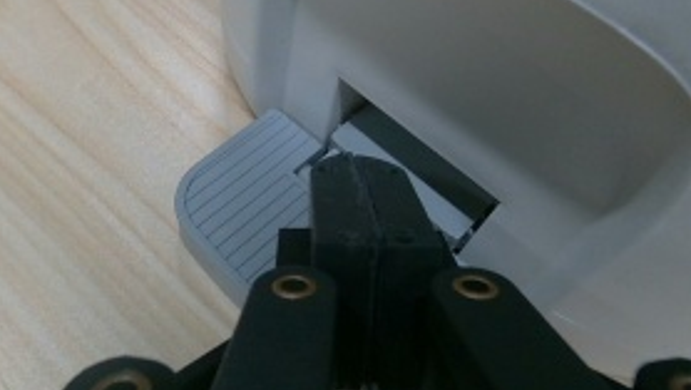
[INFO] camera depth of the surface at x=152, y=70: 14.3 cm.
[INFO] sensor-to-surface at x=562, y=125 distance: 7.8 cm.
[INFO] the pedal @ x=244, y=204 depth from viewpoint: 11.1 cm.
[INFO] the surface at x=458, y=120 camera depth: 9.5 cm.
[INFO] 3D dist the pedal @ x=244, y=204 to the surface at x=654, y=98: 7.5 cm.
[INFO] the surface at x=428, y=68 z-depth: 9.0 cm.
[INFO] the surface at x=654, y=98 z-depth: 6.4 cm.
